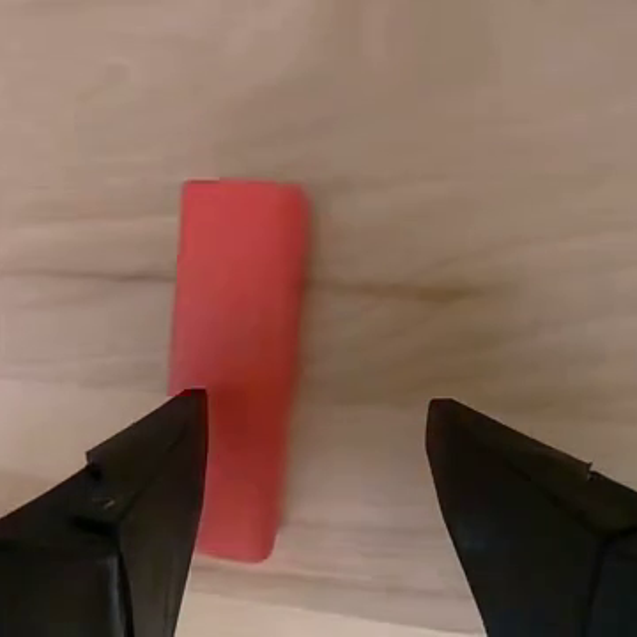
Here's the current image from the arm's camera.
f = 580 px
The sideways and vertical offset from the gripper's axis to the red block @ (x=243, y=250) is 1.8 cm to the left and 3.0 cm up.
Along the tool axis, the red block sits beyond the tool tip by 1.6 cm.
